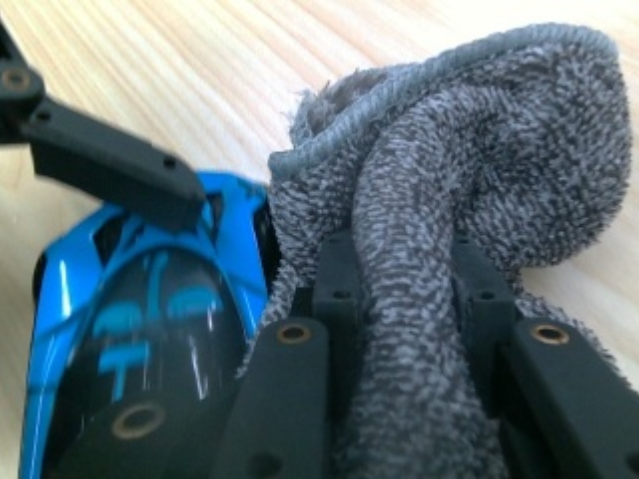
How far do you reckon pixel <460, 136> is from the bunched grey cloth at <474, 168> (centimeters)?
Around 0.7cm.
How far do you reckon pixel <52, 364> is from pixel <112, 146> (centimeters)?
Around 5.2cm.
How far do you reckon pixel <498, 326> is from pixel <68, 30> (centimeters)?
Around 22.9cm.
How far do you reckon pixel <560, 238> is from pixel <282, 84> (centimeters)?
Around 12.0cm.
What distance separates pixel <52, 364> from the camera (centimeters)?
Around 10.4cm.
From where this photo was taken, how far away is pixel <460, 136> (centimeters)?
Around 8.4cm.
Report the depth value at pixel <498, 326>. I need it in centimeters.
Around 6.5cm.
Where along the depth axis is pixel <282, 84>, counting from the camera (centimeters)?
Around 16.9cm.
